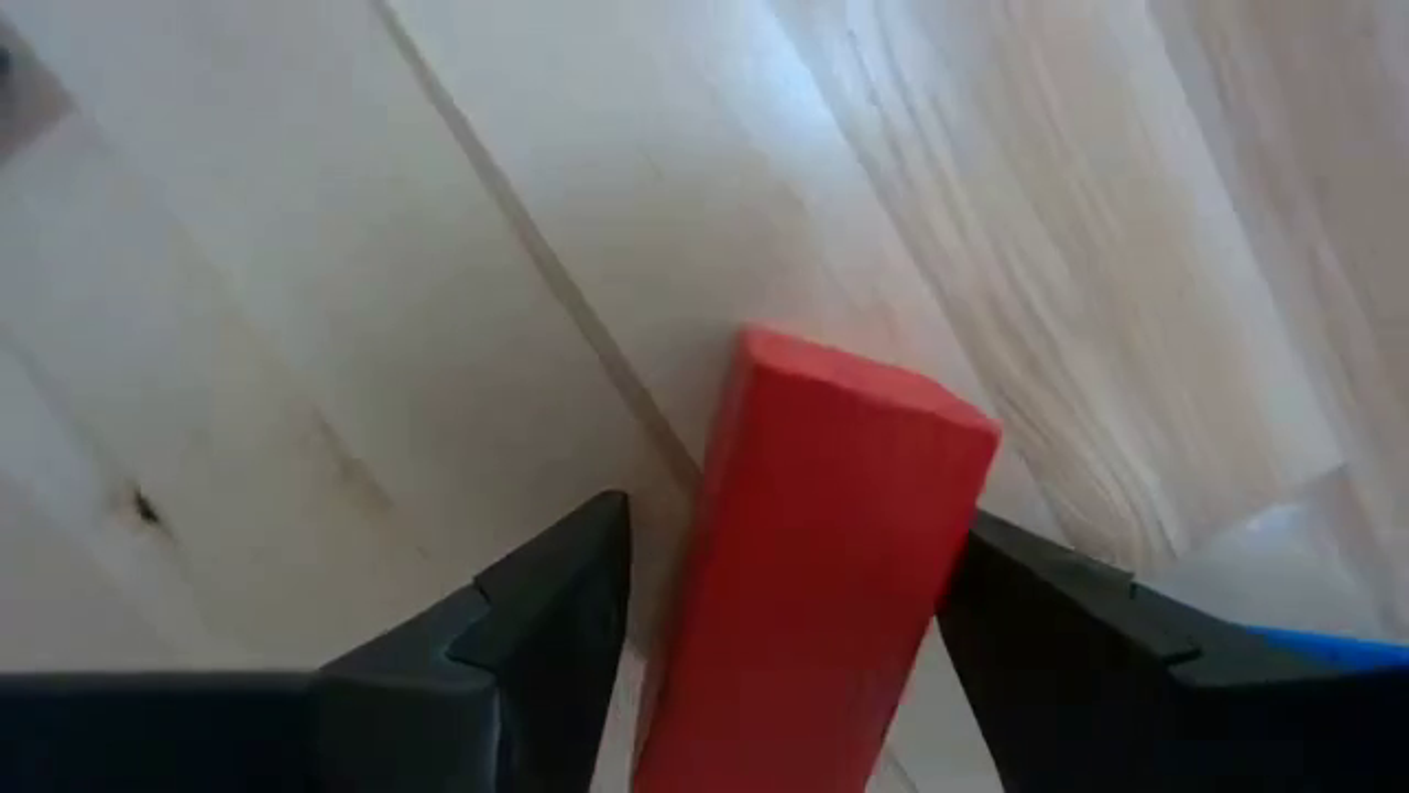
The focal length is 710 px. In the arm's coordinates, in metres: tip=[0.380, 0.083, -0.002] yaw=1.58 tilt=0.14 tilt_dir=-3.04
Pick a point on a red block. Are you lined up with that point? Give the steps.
Red block: pixel (826, 551)
Where the gripper would land: (787, 522)
Gap right in the picture ≈ 0.002 m
Gap up in the picture ≈ 0.008 m (measured in the arm's xy plane; from this camera angle, the point appears below the landing spot)
Picture right, in the arm's axes = (cos(yaw), sin(yaw)) = (cos(1.58), sin(1.58)) = (-0.009, 1.000)
Picture up, in the arm's axes = (-sin(yaw), cos(yaw)) = (-1.000, -0.009)
Move = gap right · picture right + gap up · picture up = 0.002 · (-0.009, 1.000) + 0.008 · (-1.000, -0.009) = (-0.008, 0.002) m
Goal = tip + move = (0.380, 0.083) + (-0.008, 0.002) = (0.372, 0.085) m
Distance to move = √((-0.008)² + 0.002²) = 0.008 m
Lined up (within 0.02 m)? 0.008 < 0.02, so yes
